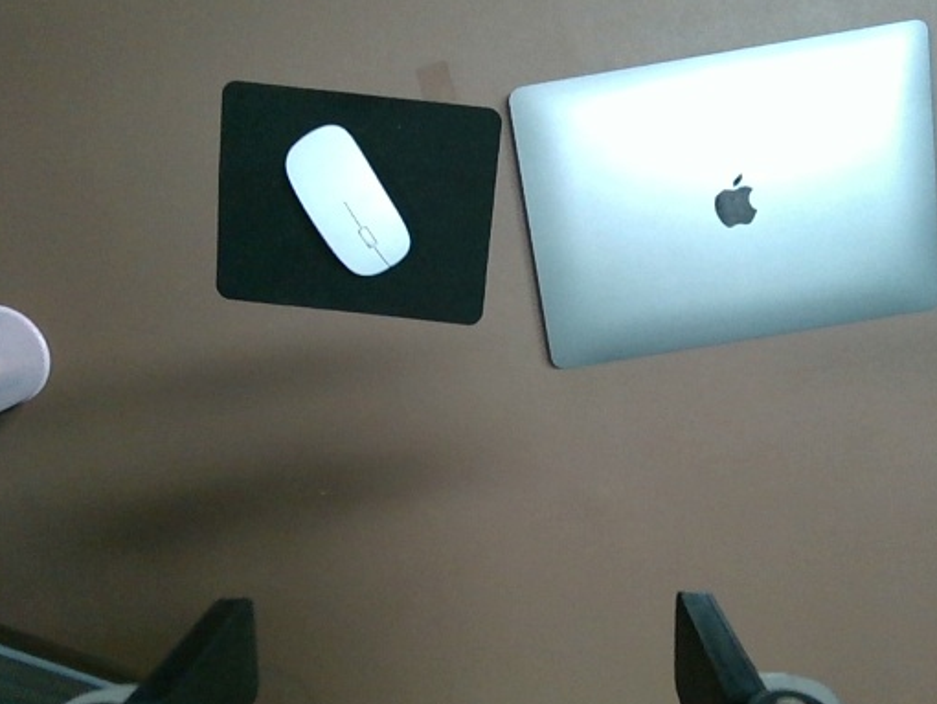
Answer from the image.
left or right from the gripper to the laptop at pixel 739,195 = Right.
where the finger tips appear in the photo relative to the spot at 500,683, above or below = Above.
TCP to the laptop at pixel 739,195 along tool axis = 37.6 centimeters.
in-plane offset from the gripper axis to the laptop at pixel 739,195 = 17.6 centimeters to the right / 13.8 centimeters up.
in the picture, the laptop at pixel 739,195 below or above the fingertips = Above.
